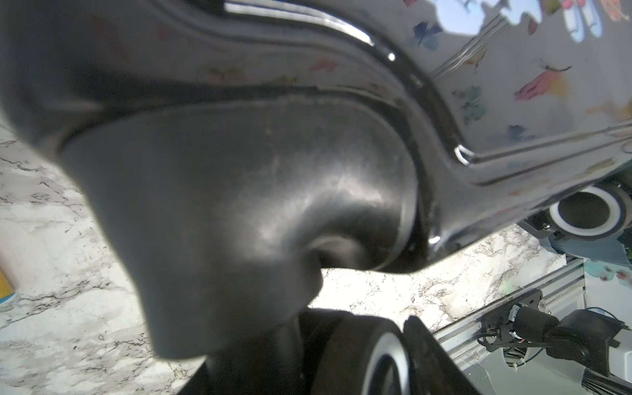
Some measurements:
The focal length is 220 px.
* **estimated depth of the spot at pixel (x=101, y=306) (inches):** 10
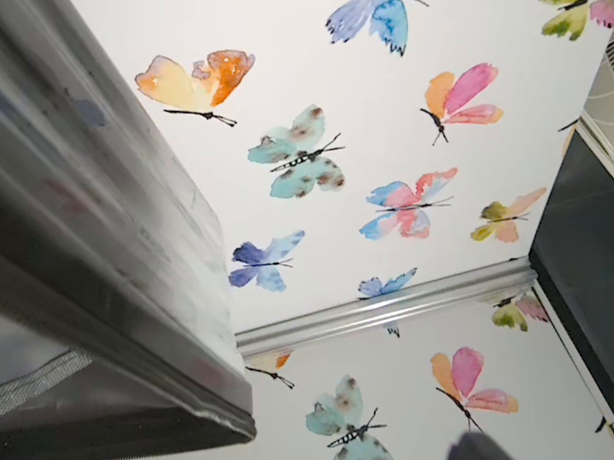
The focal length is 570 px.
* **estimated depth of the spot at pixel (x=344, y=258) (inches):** 34
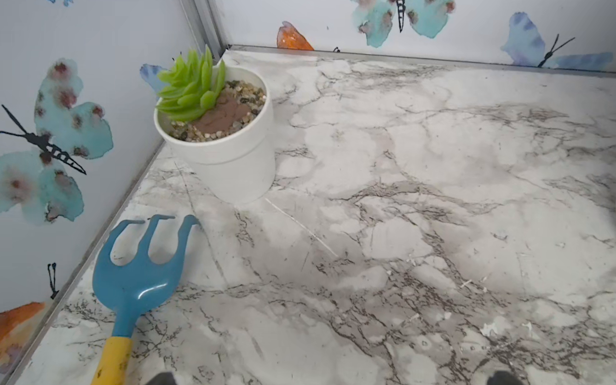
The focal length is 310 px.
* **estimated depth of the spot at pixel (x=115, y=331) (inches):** 9
